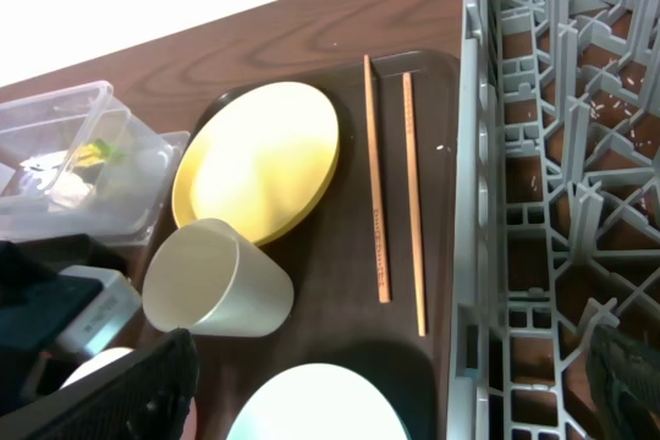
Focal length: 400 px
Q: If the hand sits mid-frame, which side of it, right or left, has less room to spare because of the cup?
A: left
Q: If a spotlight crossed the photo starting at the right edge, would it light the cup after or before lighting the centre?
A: after
